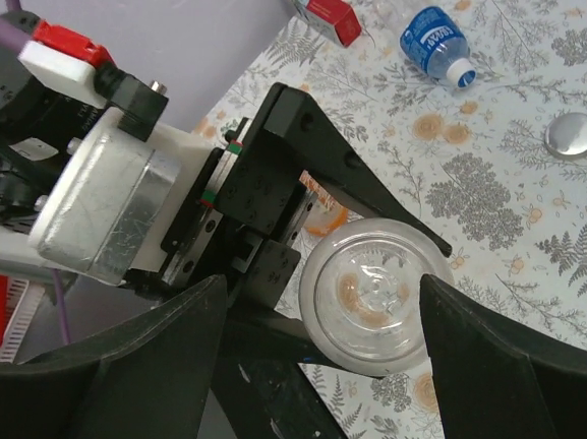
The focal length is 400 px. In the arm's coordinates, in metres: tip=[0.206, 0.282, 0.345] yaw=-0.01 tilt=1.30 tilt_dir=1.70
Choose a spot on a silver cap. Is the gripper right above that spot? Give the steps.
Silver cap: at (573, 135)
Where the gripper would land: (337, 290)
Offset right in the picture ≈ 0.144 m
Offset up in the picture ≈ 0.226 m
Picture right, in the arm's axes = (cos(yaw), sin(yaw)) = (cos(-0.01), sin(-0.01)) = (1.000, -0.010)
Picture up, in the arm's axes = (-sin(yaw), cos(yaw)) = (0.010, 1.000)
Move = offset right × picture right + offset up × picture up = 0.144 × (1.000, -0.010) + 0.226 × (0.010, 1.000) = (0.146, 0.225) m
Target = tip + move = (0.206, 0.282) + (0.146, 0.225) = (0.352, 0.507) m
Length of the move = √(0.146² + 0.225²) = 0.268 m
Lined up (within 0.02 m)? 0.268 ≥ 0.02, so no
